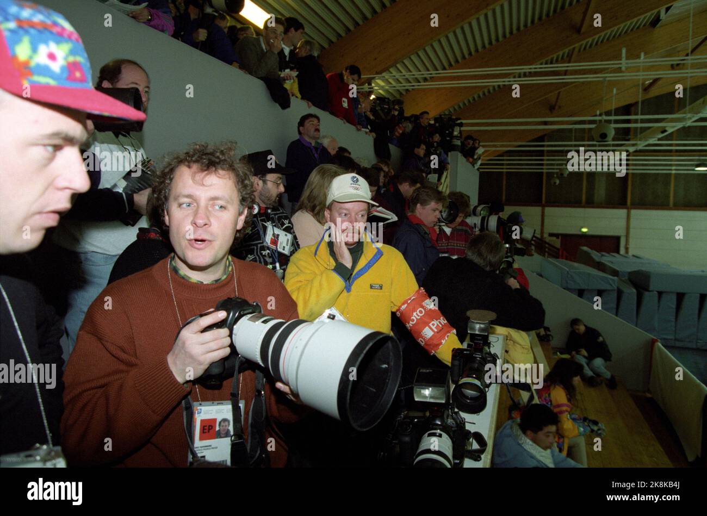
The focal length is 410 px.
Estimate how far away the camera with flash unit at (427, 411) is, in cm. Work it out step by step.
Opposite edges: (383, 444), (488, 444)
Real size ≈ 29.1 cm
Size in the image = 488 - 383 = 105 px
Depth = focal length · real size / size in the image = 410 · 29.1 / 105 = 113.6 cm
